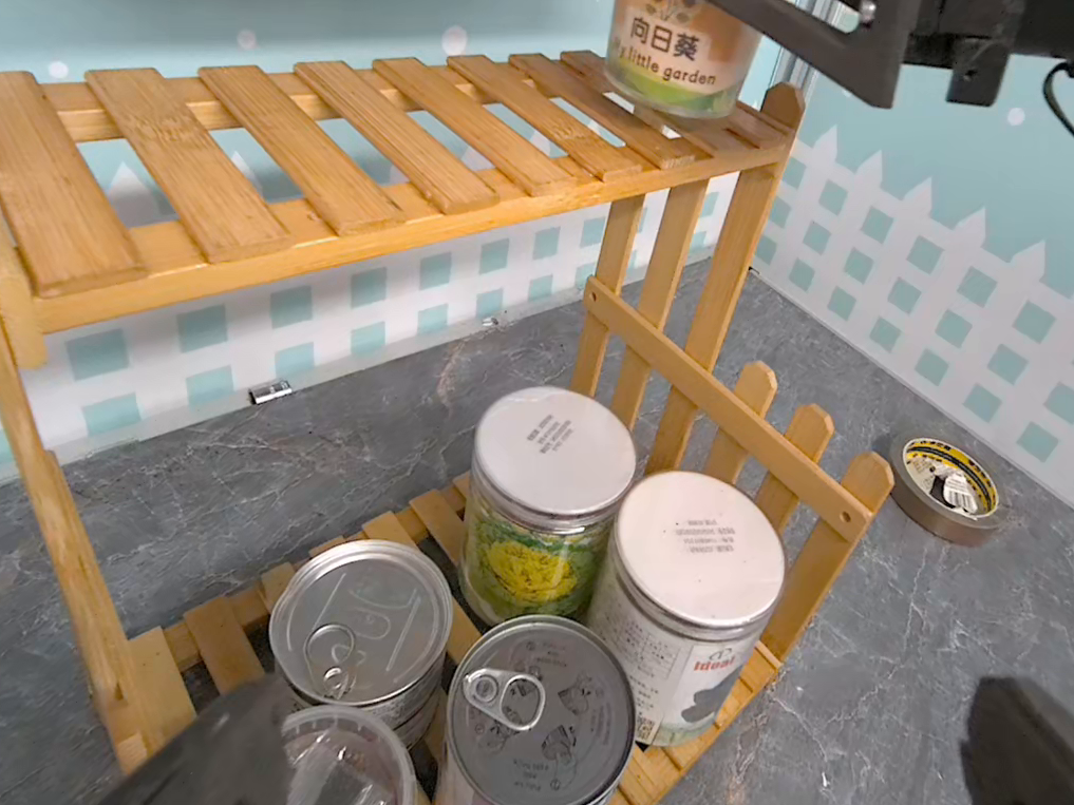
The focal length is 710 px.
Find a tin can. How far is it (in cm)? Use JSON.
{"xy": [542, 715], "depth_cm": 27.7}
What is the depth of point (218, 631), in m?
0.353
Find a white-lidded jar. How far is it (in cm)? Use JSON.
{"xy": [557, 456], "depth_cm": 35.9}
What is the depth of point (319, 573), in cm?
32.3
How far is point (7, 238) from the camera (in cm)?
14.5
